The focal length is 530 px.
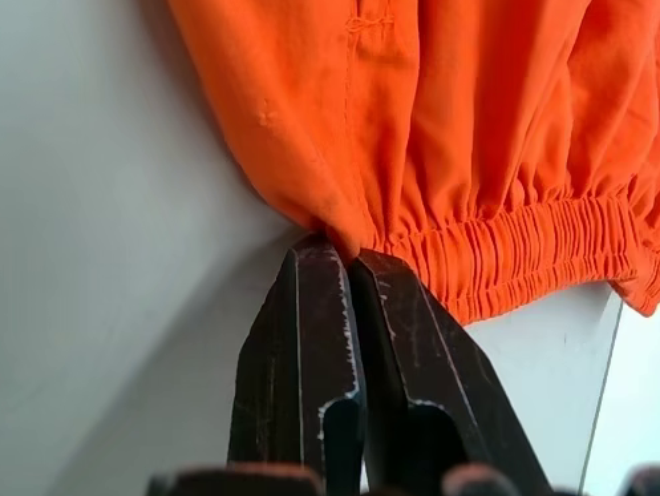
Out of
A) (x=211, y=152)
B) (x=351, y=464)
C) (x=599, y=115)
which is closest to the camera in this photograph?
(x=351, y=464)

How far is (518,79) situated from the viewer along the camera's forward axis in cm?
10.7

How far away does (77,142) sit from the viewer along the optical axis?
0.235ft

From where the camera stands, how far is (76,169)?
72 mm

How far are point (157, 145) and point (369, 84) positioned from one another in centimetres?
3.8

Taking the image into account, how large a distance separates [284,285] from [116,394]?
0.035 meters

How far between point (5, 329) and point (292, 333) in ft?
0.135

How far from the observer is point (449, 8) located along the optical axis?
0.098 meters

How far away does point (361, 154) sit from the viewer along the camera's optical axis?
9.5 centimetres

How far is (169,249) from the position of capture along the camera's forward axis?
85mm

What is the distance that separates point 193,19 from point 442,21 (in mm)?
51

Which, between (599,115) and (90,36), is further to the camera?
(599,115)

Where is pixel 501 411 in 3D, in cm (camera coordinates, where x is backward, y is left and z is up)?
(-6.2, -2.0, -1.9)

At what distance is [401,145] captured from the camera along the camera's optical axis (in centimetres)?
9.7

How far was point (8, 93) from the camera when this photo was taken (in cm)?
6.5

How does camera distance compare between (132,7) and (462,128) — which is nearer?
(132,7)

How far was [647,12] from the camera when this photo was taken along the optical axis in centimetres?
12.7

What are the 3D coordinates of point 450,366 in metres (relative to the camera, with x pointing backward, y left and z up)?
(-0.065, -0.014, -0.014)

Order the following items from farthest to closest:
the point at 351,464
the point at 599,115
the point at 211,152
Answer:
the point at 599,115, the point at 211,152, the point at 351,464

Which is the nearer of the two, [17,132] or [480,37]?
[17,132]

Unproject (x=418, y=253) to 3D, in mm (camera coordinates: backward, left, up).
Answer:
(-105, -17, -1)

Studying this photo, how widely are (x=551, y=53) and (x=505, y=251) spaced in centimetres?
4.2

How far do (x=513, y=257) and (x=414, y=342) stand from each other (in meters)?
0.061
